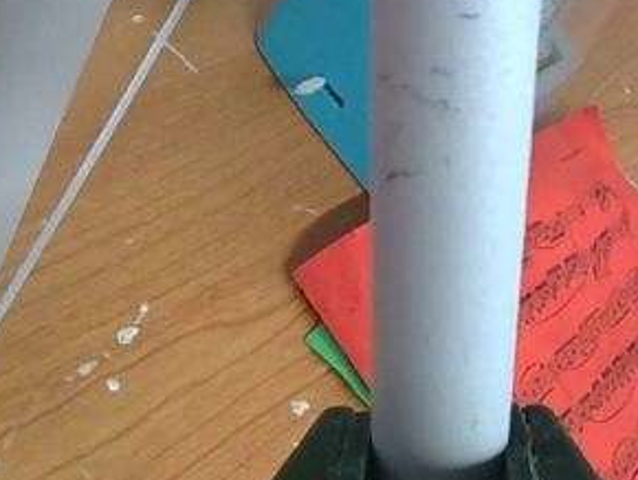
the surface at (403, 166) distance to camera = 6.6cm
camera range to the surface at (227, 133) = 33.1cm
the surface at (447, 108) depth estimate = 6.3cm
farther target (the surface at (7, 452), the surface at (438, 238)) = The surface at (7, 452)
the surface at (119, 355) camera range = 27.3cm
estimated depth of the surface at (62, 241) = 28.2cm
3D distance between the surface at (447, 108) and the surface at (7, 452) = 21.6cm
